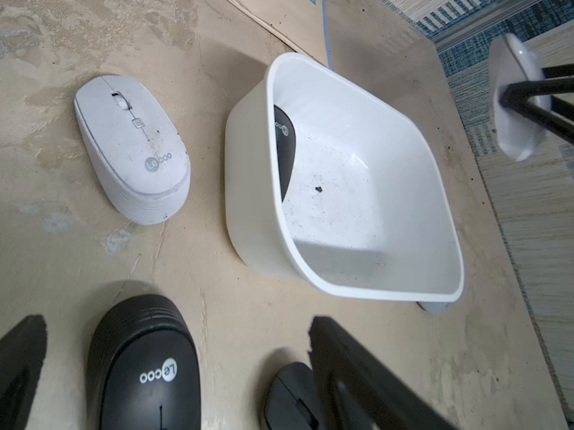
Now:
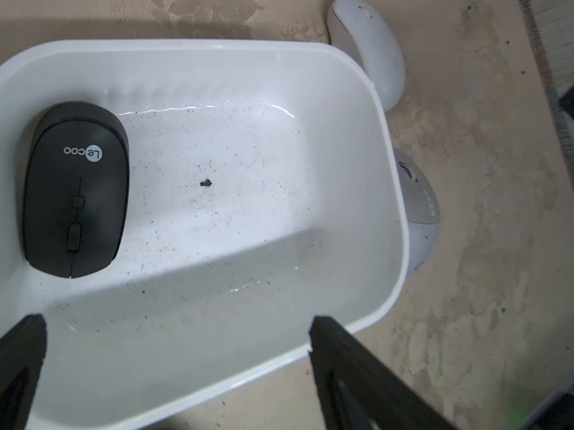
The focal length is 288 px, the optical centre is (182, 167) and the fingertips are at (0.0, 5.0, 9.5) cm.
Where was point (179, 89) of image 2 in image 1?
[314, 119]
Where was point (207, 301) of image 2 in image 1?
[319, 273]
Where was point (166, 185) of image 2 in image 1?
[296, 180]
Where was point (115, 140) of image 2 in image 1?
[292, 130]
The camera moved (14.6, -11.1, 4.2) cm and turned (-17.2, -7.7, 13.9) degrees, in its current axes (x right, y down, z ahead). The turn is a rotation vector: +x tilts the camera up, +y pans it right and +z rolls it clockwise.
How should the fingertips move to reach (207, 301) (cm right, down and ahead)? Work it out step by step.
Same point in image 1: (319, 273)
Lens distortion: small
With the camera's turn undone = (319, 273) rotated by (17.2, 7.7, -13.9) degrees = (374, 146)
Shift in x = 374 - 207 = 167 px
Pixels from centre = 374 - 182 = 192 px
Depth = (focal length × move right - pixels from centre × move ahead) / shift = (288 × 14.6 - 192 × 4.2) / 167 = (4204.8 - 806.4) / 167 = 3398.4 / 167 = 20.3 cm
Right of the camera ≈ 1.8 cm
Down from the camera ≈ 8.8 cm
Offset = (right, down, depth) - fingertips = (1.8, 8.8, 20.3) - (0.0, 5.0, 9.5) = (1.8, 3.8, 10.8) cm
Between the fingers? no
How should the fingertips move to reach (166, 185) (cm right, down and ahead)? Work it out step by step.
Same point in image 1: (296, 180)
Lens distortion: small
With the camera's turn undone = (296, 180) rotated by (17.2, 7.7, -13.9) degrees = (339, 54)
Shift in x = 339 - 166 = 173 px
Pixels from centre = 339 - 182 = 157 px
Depth = (focal length × move right - pixels from centre × move ahead) / shift = (288 × 14.6 - 157 × 4.2) / 173 = (4204.8 - 659.4) / 173 = 3545.4 / 173 = 20.5 cm
Right of the camera = (x - centre x) × depth / focal length = (166 - 182) × 20.5 / 288 = -1.1 cm
Down from the camera = (y - centre y) × depth / focal length = (185 - 167) × 20.5 / 288 = 1.3 cm
Offset = (right, down, depth) - fingertips = (-1.1, 1.3, 20.5) - (0.0, 5.0, 9.5) = (-1.1, -3.7, 11.0) cm
Between the fingers? no
